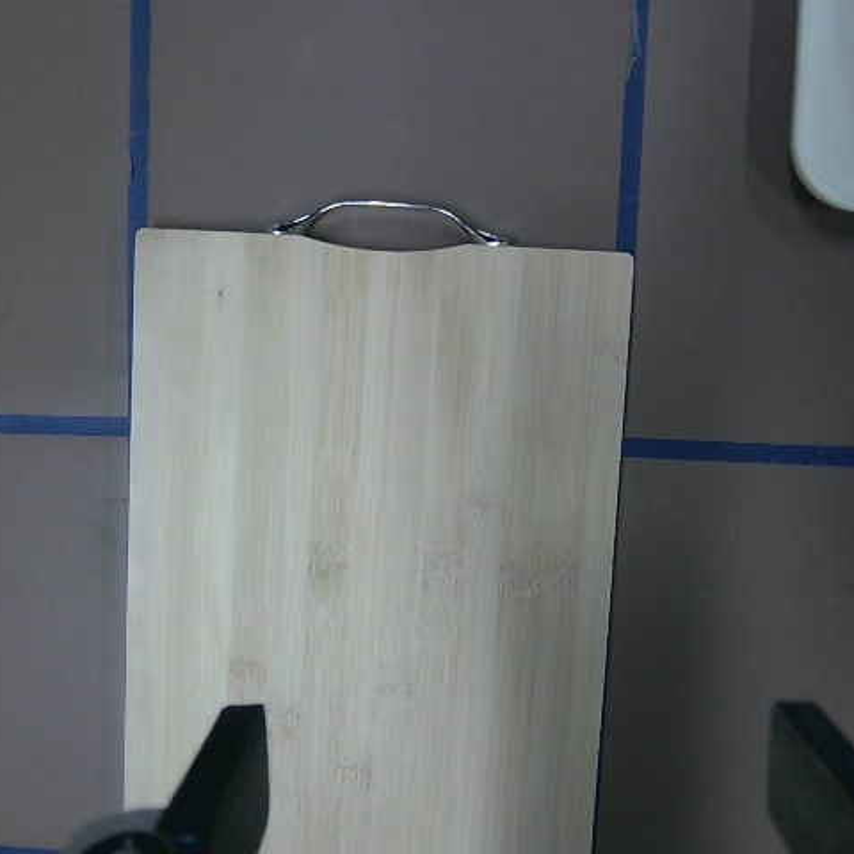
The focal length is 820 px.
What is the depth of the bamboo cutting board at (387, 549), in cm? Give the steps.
Real size ≈ 24.2 cm
Edges: (129, 537), (611, 561)
Apparent size = √((611 − 129)² + (561 − 537)²) = 483 px
Distance from the camera = focal length × real size ÷ apparent size = 820 × 24.2 ÷ 483 = 41.1 cm
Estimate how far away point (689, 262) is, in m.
0.403
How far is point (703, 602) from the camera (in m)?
0.418
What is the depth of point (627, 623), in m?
0.419
